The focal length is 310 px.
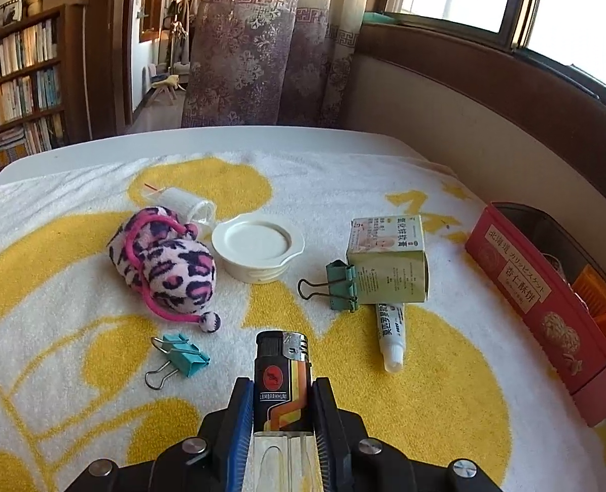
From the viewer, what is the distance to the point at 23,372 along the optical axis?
0.12m

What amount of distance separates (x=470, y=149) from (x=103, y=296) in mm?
593

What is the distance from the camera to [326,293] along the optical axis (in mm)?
215

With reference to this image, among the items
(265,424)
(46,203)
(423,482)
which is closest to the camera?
(423,482)

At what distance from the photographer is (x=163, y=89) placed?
119.03 inches

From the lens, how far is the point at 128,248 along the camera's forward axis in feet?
0.56

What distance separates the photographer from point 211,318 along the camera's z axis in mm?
168

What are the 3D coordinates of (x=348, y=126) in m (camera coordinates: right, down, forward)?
(0.143, -0.378, 0.924)

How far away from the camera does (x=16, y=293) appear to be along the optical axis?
16.1 centimetres

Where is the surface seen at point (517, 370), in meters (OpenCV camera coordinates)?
(0.169, 0.086, 0.185)

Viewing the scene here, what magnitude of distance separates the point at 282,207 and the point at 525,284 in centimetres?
24.3

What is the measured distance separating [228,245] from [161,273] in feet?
0.19

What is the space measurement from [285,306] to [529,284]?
0.22 m

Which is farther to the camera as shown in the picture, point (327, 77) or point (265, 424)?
point (327, 77)

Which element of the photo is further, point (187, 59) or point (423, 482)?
point (187, 59)

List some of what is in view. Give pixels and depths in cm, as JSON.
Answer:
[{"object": "white lid", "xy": [257, 244], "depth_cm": 21.8}, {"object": "red container", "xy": [547, 325], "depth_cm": 20.8}, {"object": "ointment tube", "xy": [393, 340], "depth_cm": 17.4}, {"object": "pink leopard plush pouch", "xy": [167, 269], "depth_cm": 16.2}, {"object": "small medicine box", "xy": [390, 261], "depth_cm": 18.6}, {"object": "yellow-and-white towel", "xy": [25, 264], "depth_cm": 18.5}]

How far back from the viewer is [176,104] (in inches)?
117.86

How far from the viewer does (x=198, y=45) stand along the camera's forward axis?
0.68m
